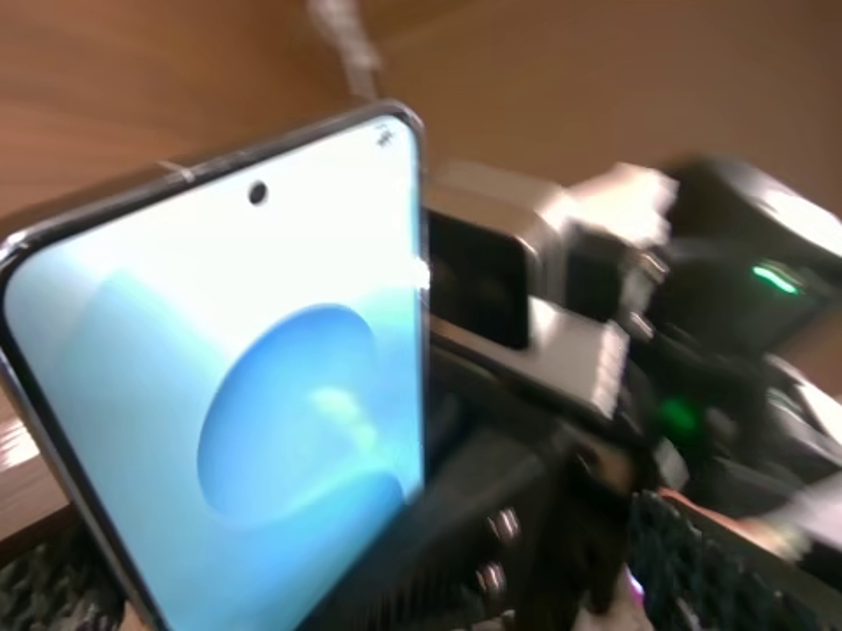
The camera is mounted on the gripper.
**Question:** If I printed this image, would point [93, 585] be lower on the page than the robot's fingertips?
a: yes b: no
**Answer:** a: yes

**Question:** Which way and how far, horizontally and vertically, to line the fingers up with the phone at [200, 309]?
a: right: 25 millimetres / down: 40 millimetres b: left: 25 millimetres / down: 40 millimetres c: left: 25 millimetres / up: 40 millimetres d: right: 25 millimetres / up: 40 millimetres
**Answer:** c: left: 25 millimetres / up: 40 millimetres

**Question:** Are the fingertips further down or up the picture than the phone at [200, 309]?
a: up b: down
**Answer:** b: down

